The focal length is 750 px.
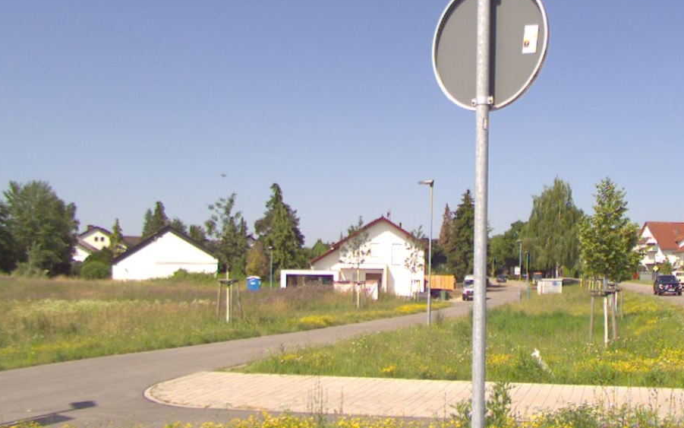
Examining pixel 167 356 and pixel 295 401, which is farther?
pixel 167 356

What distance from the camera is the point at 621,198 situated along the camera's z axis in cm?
1953

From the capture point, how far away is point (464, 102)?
143 inches

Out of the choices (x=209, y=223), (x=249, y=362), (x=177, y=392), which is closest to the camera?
(x=177, y=392)

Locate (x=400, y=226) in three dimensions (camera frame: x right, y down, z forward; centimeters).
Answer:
(621, 128, 7907)

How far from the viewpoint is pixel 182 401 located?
10.4m

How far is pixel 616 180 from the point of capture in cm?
1973

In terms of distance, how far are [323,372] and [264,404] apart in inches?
116

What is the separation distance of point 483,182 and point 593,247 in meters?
17.0

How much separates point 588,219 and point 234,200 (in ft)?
41.6

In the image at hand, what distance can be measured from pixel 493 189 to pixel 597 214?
1752 centimetres

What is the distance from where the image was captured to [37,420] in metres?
9.47

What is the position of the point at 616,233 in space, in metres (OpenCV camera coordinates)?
(7.44, 0.50, 19.85)

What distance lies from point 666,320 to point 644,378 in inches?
687

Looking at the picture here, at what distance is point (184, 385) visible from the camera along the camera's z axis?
11.7m

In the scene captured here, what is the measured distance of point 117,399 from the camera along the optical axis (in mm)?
10697

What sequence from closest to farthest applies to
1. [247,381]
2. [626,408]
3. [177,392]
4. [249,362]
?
1. [626,408]
2. [177,392]
3. [247,381]
4. [249,362]

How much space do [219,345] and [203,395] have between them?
8.15m

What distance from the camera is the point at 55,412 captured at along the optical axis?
9.94 metres

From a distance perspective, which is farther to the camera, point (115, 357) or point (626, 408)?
point (115, 357)

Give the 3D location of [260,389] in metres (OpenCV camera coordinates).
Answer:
(-1.19, 2.50, 11.16)

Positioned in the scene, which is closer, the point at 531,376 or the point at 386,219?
the point at 531,376

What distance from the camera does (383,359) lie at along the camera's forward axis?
1449 centimetres
